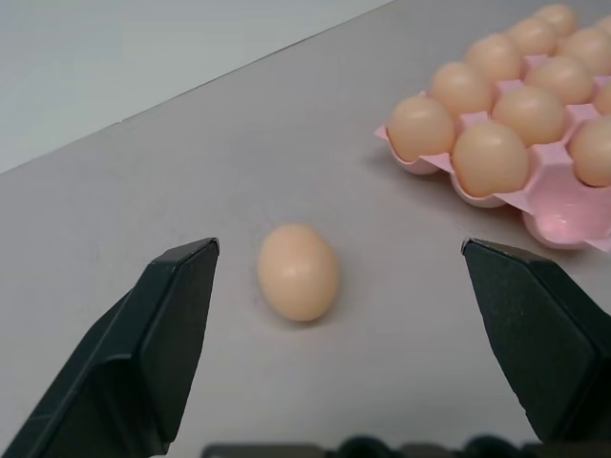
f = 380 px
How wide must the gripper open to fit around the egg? 3.7 centimetres
